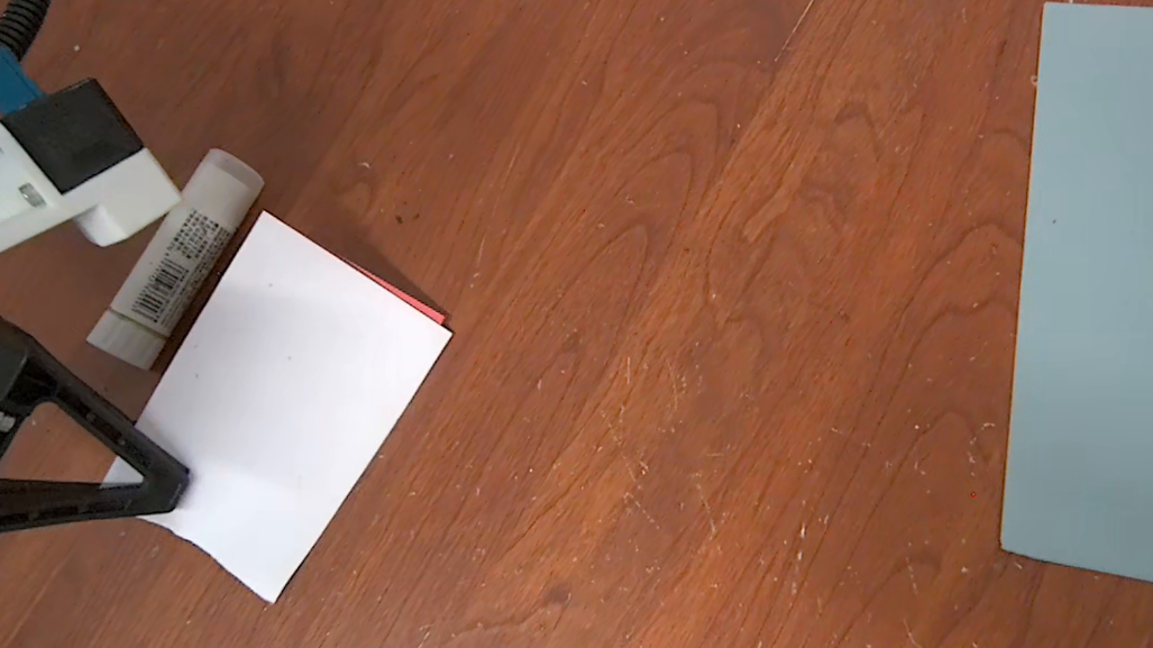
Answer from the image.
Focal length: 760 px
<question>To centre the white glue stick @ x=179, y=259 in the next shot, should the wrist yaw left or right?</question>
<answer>Left.</answer>
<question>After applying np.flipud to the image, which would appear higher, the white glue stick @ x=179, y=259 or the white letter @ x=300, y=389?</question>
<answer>The white letter.</answer>
